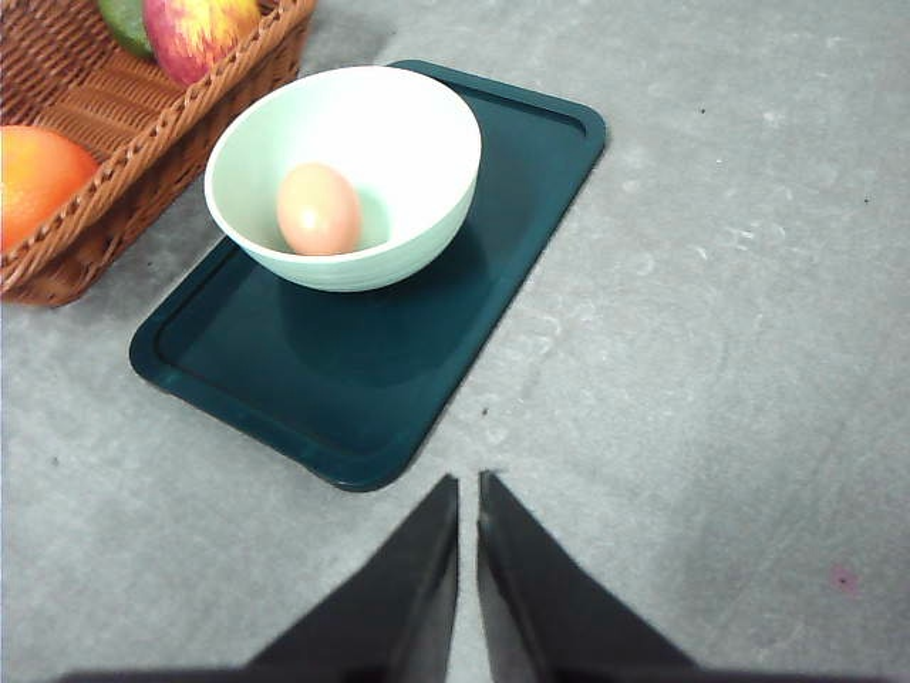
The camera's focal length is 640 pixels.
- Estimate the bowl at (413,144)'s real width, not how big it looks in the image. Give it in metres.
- around 0.123 m
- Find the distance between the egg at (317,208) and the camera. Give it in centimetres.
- around 31.4 cm
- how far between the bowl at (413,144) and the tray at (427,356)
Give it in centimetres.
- around 11.5 cm
